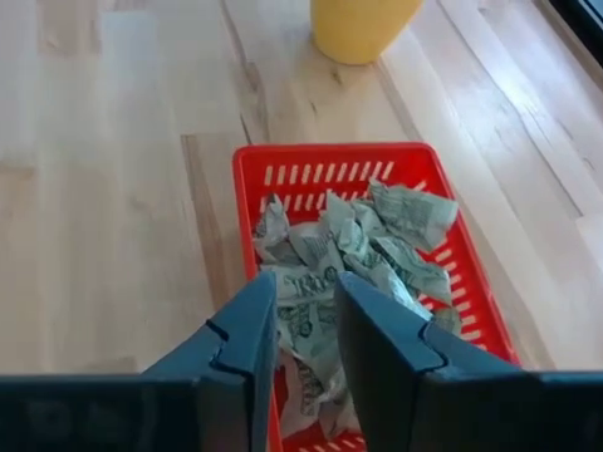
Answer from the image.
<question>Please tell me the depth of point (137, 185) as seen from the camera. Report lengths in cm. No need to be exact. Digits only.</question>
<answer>24</answer>
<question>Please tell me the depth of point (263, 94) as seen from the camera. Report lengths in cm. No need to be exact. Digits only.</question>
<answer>30</answer>
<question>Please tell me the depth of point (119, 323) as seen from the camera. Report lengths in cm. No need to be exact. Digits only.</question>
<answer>21</answer>
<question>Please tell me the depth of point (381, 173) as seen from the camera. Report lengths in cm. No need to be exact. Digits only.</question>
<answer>24</answer>
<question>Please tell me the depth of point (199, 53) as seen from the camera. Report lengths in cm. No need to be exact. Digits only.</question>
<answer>30</answer>
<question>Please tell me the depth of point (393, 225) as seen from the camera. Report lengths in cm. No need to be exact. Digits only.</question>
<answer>22</answer>
